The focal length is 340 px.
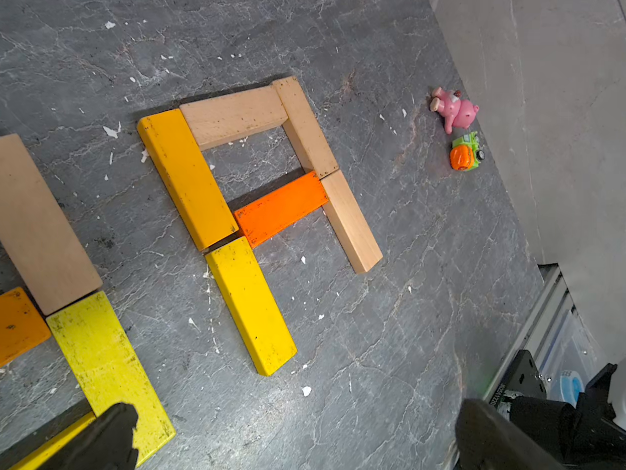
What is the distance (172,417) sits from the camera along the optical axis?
0.666ft

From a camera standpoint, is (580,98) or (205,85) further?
(580,98)

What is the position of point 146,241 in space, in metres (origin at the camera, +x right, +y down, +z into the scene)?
(-0.109, 0.004, 0.214)

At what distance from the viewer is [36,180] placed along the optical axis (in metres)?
0.174

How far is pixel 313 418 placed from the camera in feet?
0.856

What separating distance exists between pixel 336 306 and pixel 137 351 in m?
0.161

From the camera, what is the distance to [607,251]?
0.550 m

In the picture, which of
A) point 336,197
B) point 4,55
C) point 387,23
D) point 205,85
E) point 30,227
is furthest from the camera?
point 387,23

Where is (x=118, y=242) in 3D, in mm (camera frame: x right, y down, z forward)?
(-122, 4, 205)

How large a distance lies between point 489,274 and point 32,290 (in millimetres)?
487

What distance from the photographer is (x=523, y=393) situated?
43.2 cm

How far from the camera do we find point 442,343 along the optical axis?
0.375 m

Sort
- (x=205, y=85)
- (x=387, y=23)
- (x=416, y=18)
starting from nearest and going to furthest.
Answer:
(x=205, y=85), (x=387, y=23), (x=416, y=18)

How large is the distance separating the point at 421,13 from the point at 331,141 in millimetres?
312

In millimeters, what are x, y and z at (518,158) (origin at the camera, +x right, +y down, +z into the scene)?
(347, -122, 589)

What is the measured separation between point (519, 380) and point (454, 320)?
0.136 metres

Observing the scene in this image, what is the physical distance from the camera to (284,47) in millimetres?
325

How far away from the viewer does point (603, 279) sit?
56.7 centimetres

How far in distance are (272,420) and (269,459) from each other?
23mm

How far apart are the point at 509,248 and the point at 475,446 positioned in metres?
0.495

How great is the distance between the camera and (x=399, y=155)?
1.312 ft

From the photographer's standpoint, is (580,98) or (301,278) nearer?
(301,278)

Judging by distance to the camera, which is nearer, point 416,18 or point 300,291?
point 300,291
